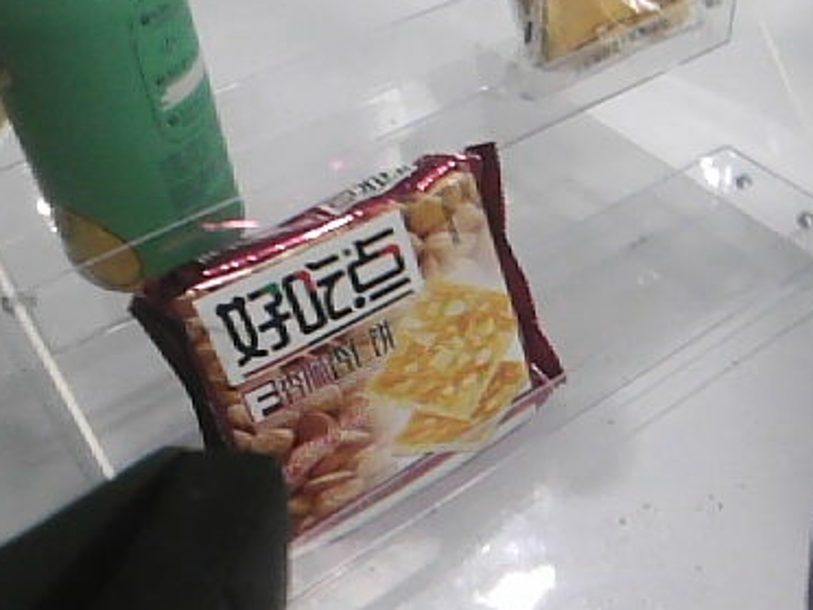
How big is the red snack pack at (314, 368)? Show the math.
Physical size ≈ 13.9 cm
Edges: (199, 423), (521, 271)
Size in pixels = √((521 - 199)² + (423 - 271)²) = 356 px
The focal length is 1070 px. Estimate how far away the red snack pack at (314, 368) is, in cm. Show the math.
Distance from the camera = focal length × physical size / size in pixels = 1070 × 13.9 / 356 = 41.8 cm
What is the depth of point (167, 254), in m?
0.382
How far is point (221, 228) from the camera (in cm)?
38.8
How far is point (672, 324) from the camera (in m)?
0.524
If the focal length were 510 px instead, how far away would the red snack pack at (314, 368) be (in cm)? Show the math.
Distance from the camera = focal length × physical size / size in pixels = 510 × 13.9 / 356 = 19.9 cm
